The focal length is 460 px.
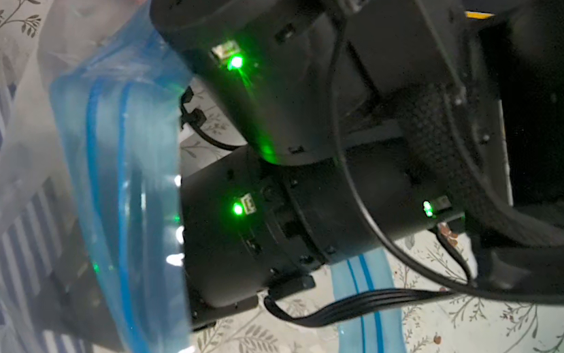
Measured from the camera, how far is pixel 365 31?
113 millimetres

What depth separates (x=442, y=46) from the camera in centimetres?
11.8

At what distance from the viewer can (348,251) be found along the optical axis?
0.175 m

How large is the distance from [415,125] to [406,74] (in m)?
0.013

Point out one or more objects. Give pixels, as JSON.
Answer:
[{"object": "bright blue zip strip", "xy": [118, 193]}]

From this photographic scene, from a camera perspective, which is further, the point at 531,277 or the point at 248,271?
the point at 248,271

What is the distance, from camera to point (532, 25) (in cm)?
16.1

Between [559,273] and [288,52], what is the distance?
0.278 ft

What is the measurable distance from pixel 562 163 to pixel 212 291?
117 mm

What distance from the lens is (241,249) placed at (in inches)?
6.87

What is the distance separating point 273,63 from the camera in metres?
0.113

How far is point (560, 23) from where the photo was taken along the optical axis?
155 millimetres

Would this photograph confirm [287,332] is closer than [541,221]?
No

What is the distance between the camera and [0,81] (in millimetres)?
292

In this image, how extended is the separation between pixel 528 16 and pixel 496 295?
0.262 ft

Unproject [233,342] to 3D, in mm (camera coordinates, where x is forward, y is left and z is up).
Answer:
(304, 34, -101)

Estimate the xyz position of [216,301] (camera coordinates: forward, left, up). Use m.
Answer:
(0.189, 0.028, -0.048)

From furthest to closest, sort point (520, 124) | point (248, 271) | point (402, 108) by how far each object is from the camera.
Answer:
1. point (248, 271)
2. point (520, 124)
3. point (402, 108)
